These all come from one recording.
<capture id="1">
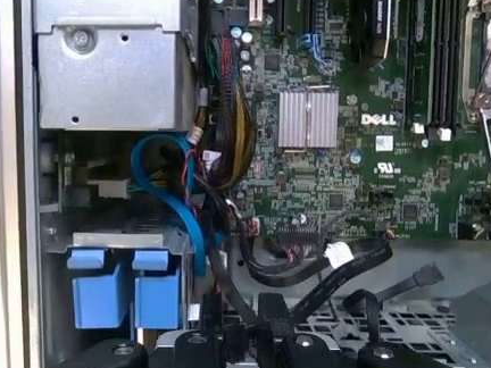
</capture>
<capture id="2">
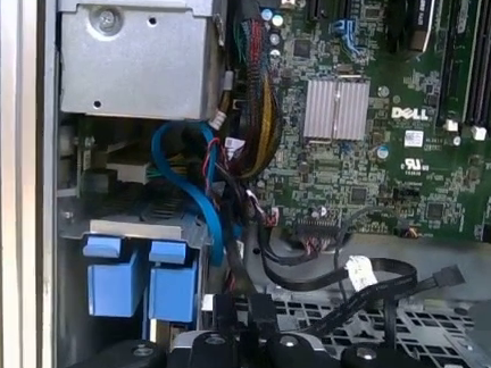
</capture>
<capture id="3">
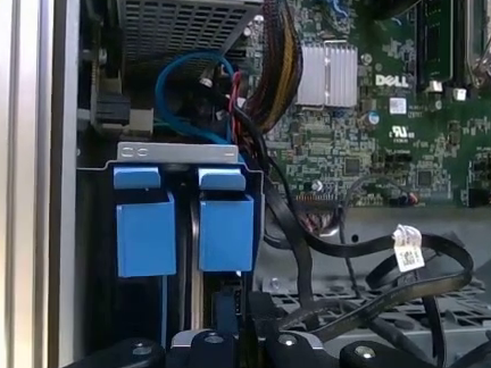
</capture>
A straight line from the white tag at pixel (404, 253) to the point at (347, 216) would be 12.6 cm long.
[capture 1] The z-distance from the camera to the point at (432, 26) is 31.3 cm.
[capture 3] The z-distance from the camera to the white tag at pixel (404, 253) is 21.4 cm.
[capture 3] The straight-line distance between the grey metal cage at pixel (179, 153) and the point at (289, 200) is 15.9 cm.
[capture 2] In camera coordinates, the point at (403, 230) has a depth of 34.3 cm.
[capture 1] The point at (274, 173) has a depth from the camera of 34.9 cm.
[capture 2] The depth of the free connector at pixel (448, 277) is 34.7 cm.
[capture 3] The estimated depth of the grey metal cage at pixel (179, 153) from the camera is 16.2 cm.
